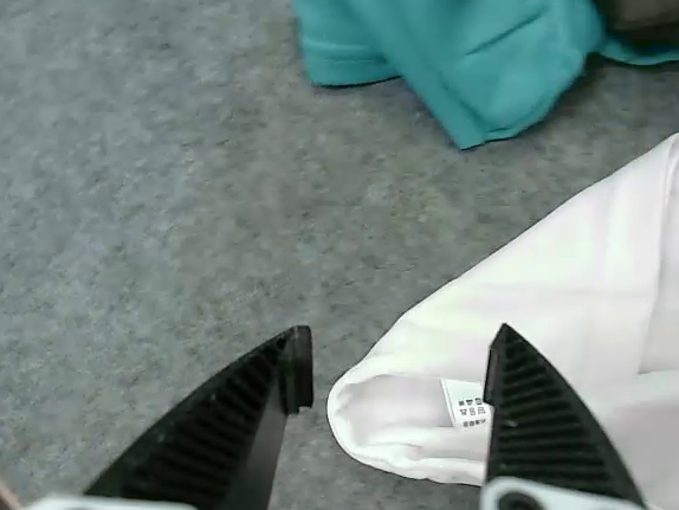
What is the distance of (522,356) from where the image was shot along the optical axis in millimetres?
116

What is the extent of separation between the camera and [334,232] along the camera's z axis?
0.711ft

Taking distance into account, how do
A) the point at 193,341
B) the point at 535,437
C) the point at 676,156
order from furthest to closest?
1. the point at 193,341
2. the point at 676,156
3. the point at 535,437

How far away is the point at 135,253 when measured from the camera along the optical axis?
225mm

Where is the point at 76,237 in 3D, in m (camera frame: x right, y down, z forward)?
(-0.111, -0.008, 0.227)

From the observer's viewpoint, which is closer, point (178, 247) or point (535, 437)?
point (535, 437)

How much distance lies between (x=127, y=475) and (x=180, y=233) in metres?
0.152

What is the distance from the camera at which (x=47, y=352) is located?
22.6 cm

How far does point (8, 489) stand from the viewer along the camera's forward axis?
8.78 inches

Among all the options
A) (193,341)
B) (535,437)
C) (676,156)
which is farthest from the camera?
(193,341)

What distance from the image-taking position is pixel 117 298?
8.82 inches

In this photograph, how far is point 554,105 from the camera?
0.691 ft

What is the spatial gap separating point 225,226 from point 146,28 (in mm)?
92

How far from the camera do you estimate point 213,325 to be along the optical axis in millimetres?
220

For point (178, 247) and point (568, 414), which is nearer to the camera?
point (568, 414)

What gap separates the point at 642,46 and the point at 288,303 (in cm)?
16.7

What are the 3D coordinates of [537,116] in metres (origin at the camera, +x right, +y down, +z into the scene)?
(0.071, -0.049, 0.194)

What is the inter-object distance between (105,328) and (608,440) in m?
0.195

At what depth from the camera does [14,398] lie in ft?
0.741

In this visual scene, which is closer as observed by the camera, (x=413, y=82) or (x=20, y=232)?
(x=413, y=82)

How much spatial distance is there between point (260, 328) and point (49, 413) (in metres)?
0.096

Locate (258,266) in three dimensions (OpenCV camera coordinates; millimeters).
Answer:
(-33, 5, 219)

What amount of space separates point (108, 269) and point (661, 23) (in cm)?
22.6
